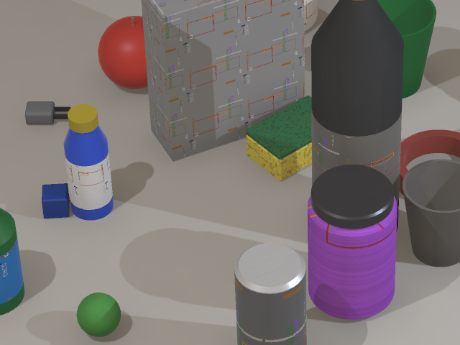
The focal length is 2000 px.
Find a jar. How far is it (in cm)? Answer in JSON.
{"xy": [351, 241], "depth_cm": 187.9}
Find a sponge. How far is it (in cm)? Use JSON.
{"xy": [283, 140], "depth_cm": 210.4}
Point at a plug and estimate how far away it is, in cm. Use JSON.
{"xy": [44, 113], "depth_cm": 218.1}
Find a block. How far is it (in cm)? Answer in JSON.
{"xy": [55, 200], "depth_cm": 206.2}
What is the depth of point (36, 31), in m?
2.319
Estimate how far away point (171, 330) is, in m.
1.953
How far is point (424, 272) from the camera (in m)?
2.002
